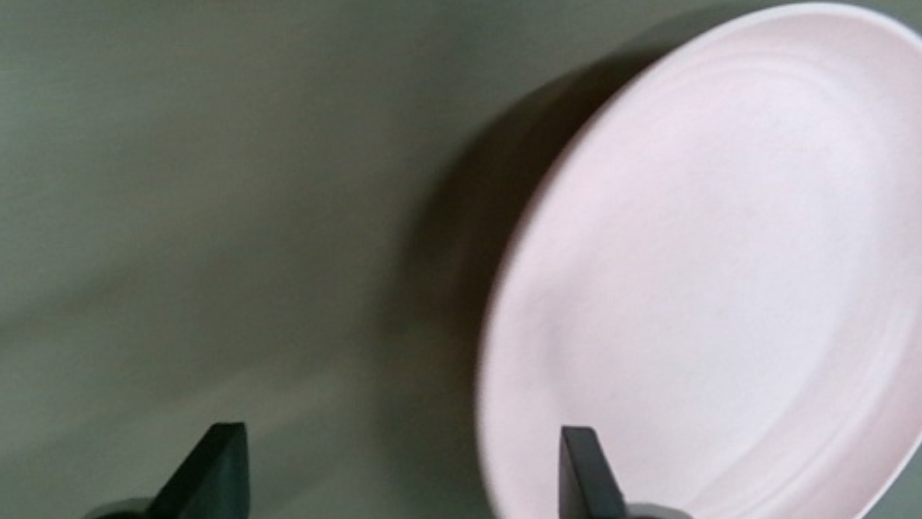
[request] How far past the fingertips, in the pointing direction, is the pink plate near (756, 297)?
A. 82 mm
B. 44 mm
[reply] A
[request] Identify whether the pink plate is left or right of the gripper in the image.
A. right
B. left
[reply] A
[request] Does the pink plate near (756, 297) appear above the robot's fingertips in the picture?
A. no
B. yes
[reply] B
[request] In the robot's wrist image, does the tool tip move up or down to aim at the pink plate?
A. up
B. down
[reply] A
